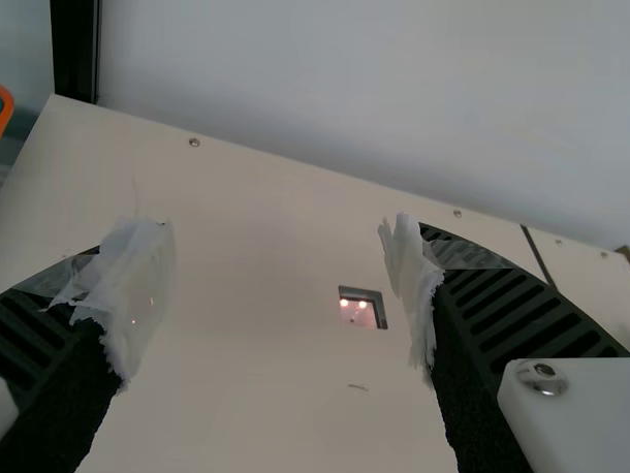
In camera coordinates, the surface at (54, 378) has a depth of 7.5 cm.
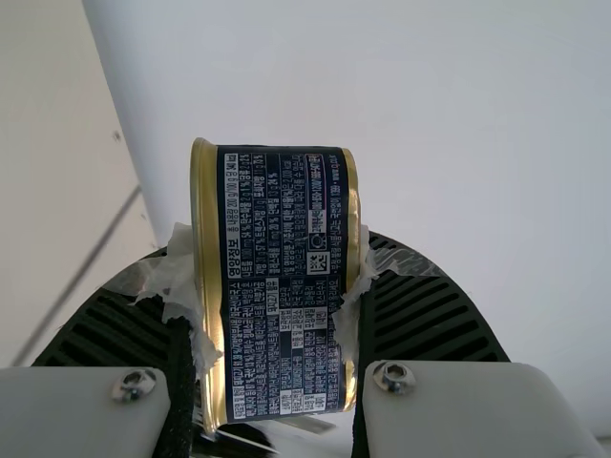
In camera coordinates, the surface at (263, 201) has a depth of 10.0 cm.
